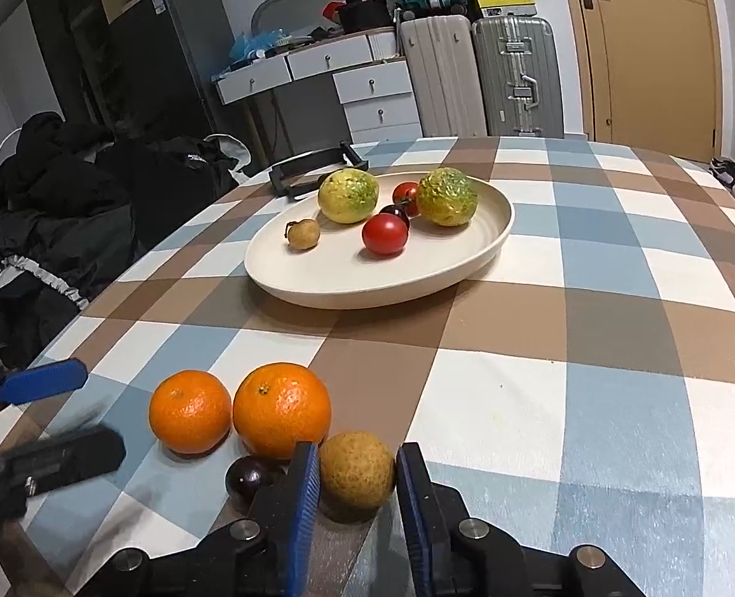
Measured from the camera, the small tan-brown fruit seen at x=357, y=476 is 4.6 in away.
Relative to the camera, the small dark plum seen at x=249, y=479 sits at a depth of 5.3 in.
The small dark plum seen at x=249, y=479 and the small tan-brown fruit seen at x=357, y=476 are 1.9 in apart.
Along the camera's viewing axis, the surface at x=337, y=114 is 90.4 in out.
